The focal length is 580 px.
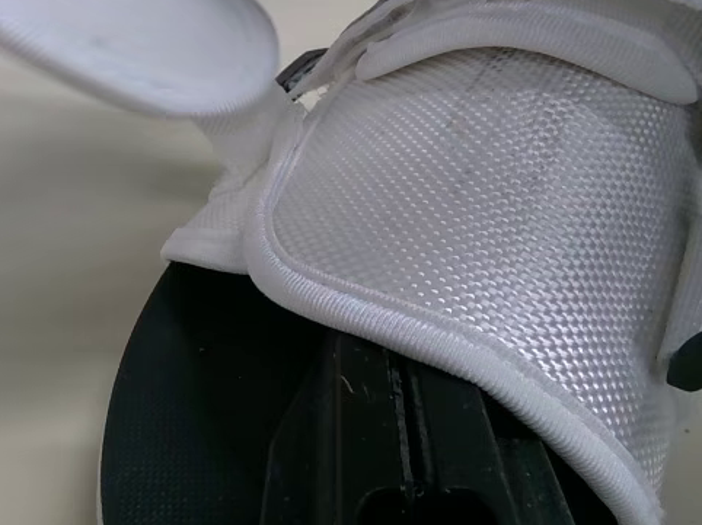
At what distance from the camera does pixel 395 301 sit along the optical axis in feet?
0.23

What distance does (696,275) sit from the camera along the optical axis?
0.290 ft

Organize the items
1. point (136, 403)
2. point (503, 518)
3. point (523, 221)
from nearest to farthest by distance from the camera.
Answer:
point (503, 518), point (523, 221), point (136, 403)

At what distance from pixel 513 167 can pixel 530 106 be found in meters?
0.01

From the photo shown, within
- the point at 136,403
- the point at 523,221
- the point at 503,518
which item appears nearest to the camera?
the point at 503,518

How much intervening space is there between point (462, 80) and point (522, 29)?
0.01 meters

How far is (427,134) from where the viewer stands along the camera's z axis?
0.296ft

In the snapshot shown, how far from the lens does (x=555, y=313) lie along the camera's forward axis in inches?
2.83

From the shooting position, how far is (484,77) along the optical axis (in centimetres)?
9.5

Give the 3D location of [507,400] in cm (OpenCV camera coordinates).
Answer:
(1.8, 1.6, 6.5)

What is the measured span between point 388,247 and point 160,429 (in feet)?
0.18

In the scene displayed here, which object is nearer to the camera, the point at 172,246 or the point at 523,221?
the point at 523,221

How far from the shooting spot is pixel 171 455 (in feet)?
0.32

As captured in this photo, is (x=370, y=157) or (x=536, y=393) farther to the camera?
(x=370, y=157)

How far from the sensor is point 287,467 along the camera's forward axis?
2.40 inches

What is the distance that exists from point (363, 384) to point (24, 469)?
0.08 metres

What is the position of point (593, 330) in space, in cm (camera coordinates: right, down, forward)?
(3.1, 0.9, 7.4)

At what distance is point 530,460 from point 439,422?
0.01m

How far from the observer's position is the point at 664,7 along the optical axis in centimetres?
8.7

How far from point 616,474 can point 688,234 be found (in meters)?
0.04

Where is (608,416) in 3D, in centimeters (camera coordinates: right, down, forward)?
(3.2, 1.9, 7.2)

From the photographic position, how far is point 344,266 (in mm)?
76

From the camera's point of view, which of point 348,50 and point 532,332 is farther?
point 348,50
